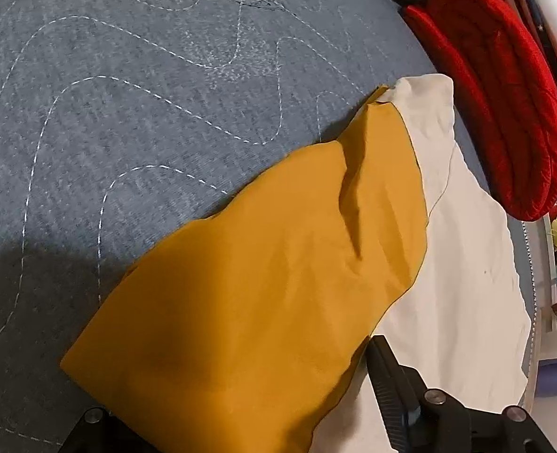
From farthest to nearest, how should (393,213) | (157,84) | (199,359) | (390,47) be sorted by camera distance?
(390,47) > (393,213) > (157,84) > (199,359)

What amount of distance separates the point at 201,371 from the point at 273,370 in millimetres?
30

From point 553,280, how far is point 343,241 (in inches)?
57.72

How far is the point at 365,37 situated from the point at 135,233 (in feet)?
1.065

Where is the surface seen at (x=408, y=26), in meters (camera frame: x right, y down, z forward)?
(0.257, -0.443, 0.465)

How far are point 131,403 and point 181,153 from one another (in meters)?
0.100

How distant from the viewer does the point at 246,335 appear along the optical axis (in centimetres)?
8.8

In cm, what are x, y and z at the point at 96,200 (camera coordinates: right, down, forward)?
(-7.0, -1.2, 9.6)

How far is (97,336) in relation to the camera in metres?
0.070

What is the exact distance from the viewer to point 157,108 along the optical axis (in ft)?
0.385

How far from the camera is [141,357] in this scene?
0.069 m

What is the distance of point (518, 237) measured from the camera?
776 mm

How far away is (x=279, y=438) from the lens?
7.9cm

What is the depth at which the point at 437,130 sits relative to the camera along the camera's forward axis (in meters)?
0.217

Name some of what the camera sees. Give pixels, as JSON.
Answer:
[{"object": "cream cloth", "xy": [459, 312]}]

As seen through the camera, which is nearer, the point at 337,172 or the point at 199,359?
the point at 199,359

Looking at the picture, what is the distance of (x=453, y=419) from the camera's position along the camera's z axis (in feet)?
0.188

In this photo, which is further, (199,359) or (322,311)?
(322,311)
